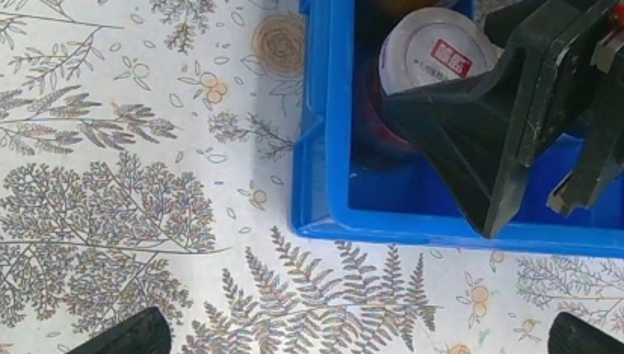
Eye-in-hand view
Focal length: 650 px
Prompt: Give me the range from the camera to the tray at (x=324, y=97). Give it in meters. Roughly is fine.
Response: ~0.32 metres

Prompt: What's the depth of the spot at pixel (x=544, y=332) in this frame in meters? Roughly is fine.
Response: ~0.42 metres

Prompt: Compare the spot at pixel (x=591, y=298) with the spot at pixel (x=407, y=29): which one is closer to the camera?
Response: the spot at pixel (x=407, y=29)

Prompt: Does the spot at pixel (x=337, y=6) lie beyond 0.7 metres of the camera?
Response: no

